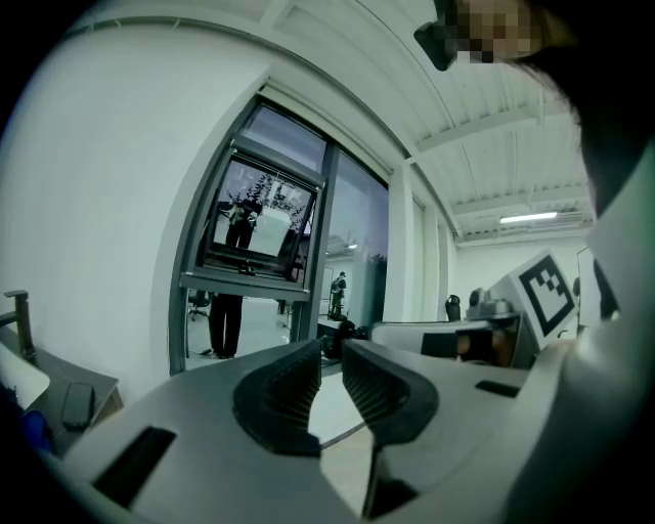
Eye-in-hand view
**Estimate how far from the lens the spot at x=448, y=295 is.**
238.3 centimetres

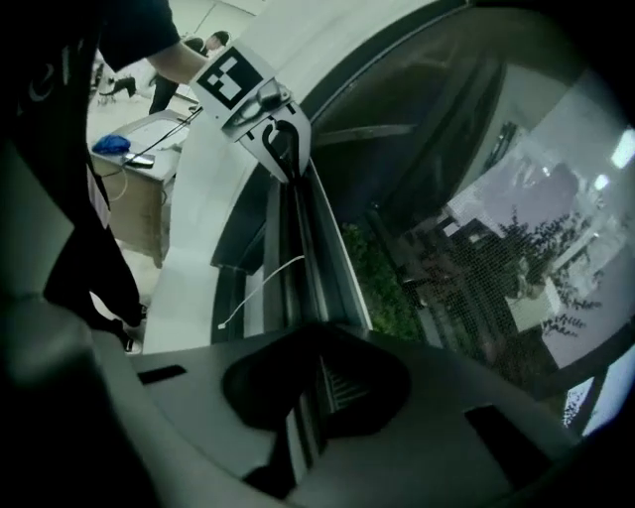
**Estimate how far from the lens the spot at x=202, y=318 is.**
56.0 centimetres

